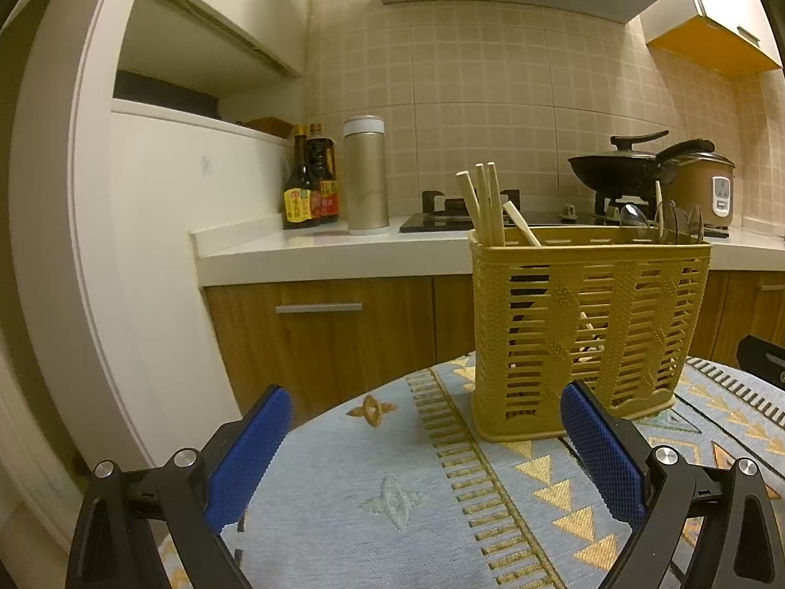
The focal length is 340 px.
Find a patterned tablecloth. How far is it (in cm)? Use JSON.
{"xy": [384, 504], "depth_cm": 18.0}
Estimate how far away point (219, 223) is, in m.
0.538
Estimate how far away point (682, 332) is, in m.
0.203
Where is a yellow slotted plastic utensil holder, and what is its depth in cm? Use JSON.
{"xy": [579, 336], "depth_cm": 19.8}
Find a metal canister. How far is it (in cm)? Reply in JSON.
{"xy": [367, 175], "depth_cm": 51.9}
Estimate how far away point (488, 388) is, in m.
0.220
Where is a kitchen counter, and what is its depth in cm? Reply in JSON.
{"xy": [328, 247], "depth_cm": 45.7}
